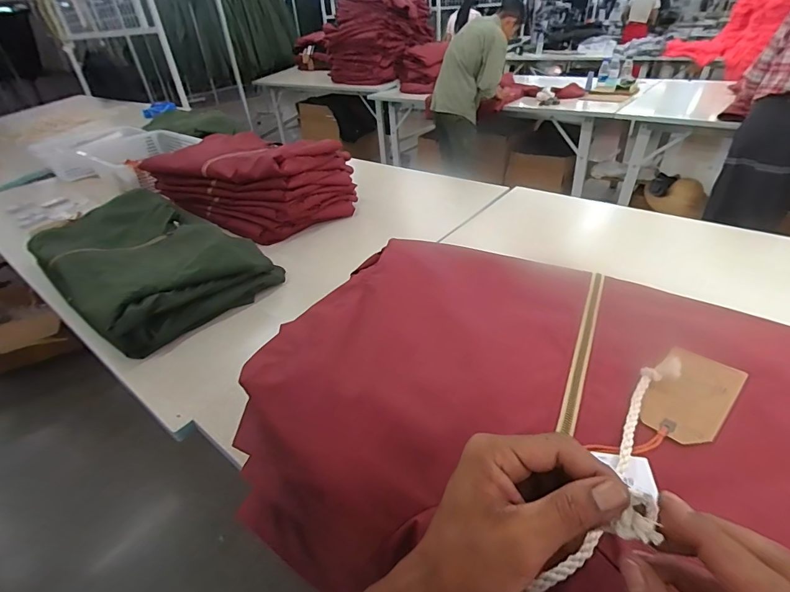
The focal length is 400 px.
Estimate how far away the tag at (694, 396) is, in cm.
35.2
